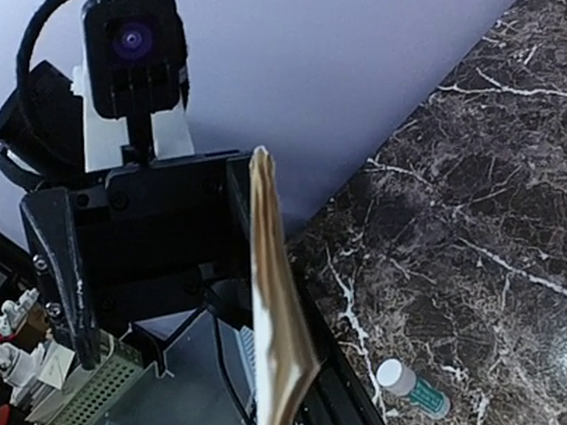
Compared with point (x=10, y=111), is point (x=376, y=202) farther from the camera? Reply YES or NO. YES.
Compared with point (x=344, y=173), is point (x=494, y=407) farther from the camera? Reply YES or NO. NO.
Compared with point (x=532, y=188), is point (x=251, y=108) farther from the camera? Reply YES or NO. YES.
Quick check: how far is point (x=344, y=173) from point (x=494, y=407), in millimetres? 484
